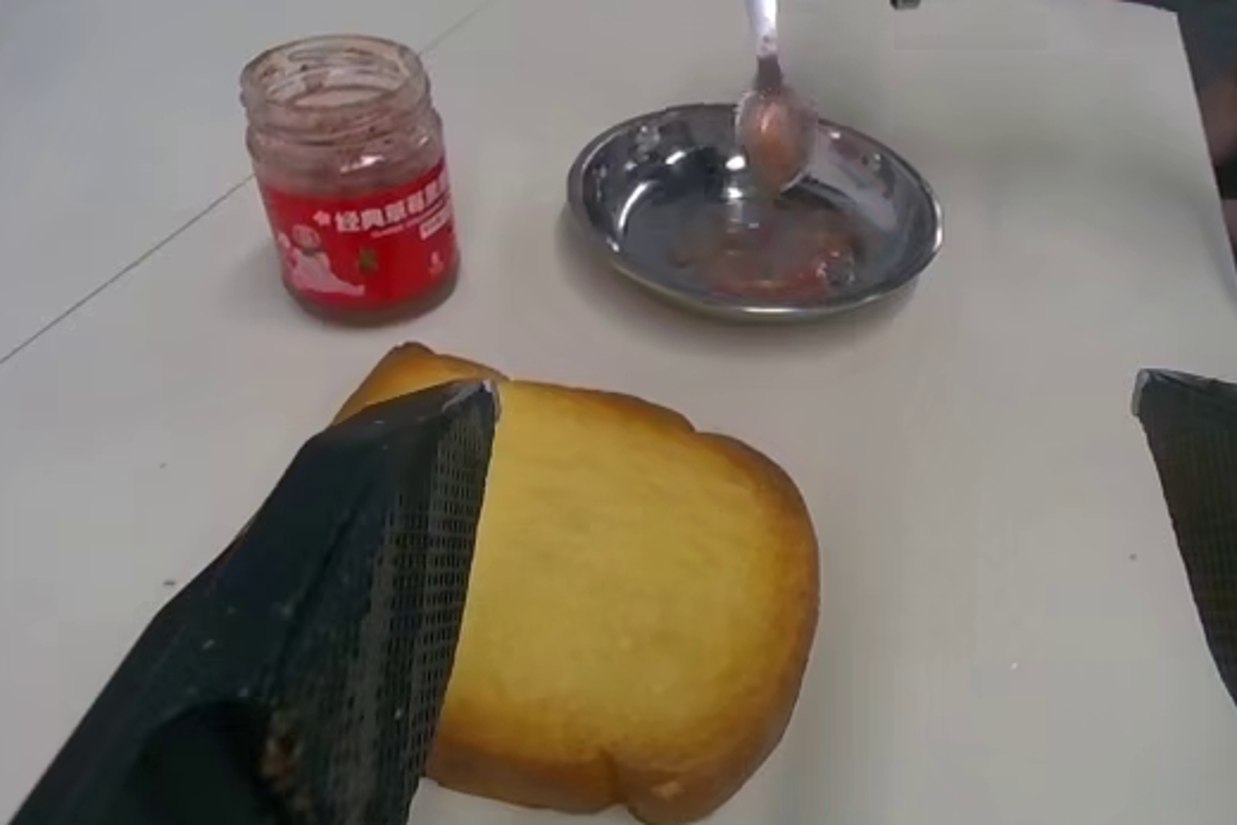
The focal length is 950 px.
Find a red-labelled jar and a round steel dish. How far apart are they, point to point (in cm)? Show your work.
Red-labelled jar: pixel (343, 124), depth ≈ 27.1 cm
Round steel dish: pixel (664, 198), depth ≈ 38.0 cm
Offset across the image ≈ 8.4 cm
Depth offset = 38.0 − 27.1 = 10.9 cm
Straight-line distance = √(offset across the image² + depth offset²) = √(8.4² + 10.9²) = 13.8 cm
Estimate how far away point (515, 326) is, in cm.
32.2
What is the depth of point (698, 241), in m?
0.362
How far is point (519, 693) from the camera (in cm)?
20.0
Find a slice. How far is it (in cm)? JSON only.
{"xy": [638, 624], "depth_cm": 21.5}
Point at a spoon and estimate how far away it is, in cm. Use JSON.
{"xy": [776, 120], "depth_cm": 37.7}
